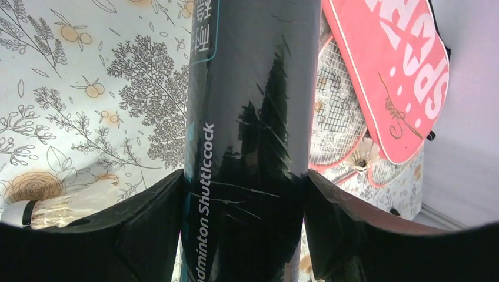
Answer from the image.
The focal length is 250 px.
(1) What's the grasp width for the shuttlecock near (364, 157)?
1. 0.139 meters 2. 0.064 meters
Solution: 2
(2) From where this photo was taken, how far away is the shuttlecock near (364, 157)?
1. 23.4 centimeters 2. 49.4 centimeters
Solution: 2
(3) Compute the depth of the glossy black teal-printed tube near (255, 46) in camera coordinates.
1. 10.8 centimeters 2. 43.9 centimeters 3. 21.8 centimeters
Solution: 1
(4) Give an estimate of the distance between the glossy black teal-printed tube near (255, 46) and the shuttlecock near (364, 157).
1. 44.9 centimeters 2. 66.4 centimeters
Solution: 1
